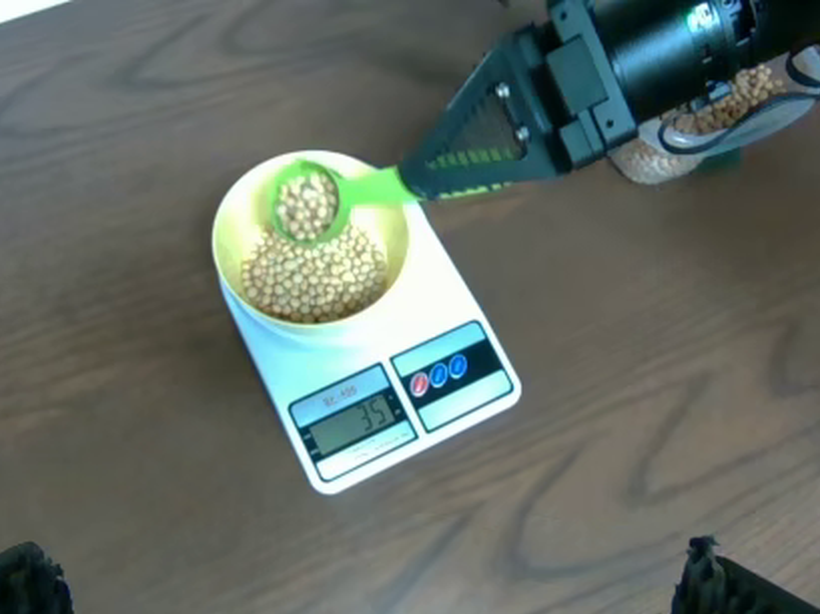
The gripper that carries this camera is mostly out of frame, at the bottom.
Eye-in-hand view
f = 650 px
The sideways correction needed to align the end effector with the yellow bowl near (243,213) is 8.3 centimetres to the left.
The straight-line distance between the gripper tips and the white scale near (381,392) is 32.6 centimetres.
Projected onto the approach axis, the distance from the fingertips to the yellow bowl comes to 33.6 centimetres.
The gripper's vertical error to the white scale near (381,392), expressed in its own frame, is 13.1 centimetres down.
